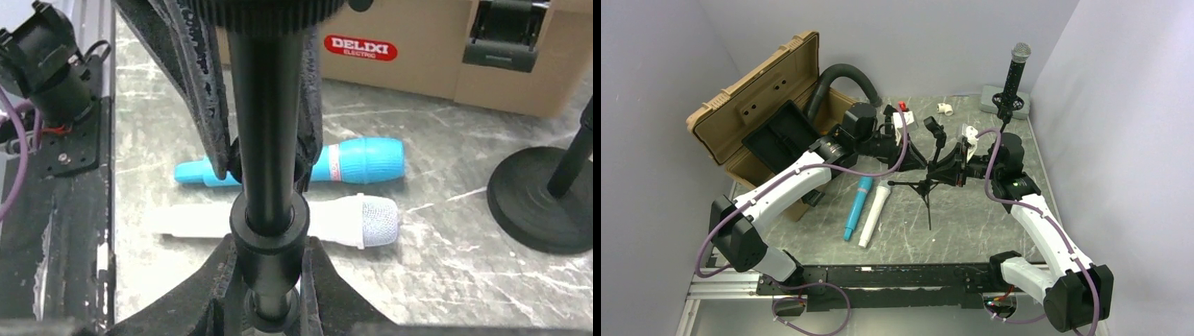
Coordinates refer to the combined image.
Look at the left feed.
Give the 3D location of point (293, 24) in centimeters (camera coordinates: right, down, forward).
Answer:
(0.0, -1.9, 6.0)

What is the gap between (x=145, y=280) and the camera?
42.9 cm

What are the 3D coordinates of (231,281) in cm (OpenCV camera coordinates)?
(-1.5, 2.5, 10.0)

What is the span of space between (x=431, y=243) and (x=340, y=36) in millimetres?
228

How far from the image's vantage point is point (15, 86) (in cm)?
47.8

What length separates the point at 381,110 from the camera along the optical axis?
514mm

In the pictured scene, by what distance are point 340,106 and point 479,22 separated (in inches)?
7.28

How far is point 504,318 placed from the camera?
0.37 meters

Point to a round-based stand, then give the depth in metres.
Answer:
(556, 197), 0.404 metres

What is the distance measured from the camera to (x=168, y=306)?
3.29 inches

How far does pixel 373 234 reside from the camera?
388 mm

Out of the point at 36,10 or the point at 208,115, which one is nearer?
the point at 208,115

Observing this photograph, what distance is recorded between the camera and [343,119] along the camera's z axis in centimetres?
51.4

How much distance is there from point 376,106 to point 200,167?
0.21m

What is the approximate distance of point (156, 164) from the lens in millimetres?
512

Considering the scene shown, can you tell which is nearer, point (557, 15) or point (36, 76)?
point (557, 15)

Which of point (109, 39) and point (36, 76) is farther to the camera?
point (109, 39)

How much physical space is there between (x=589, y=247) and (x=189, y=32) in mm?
404
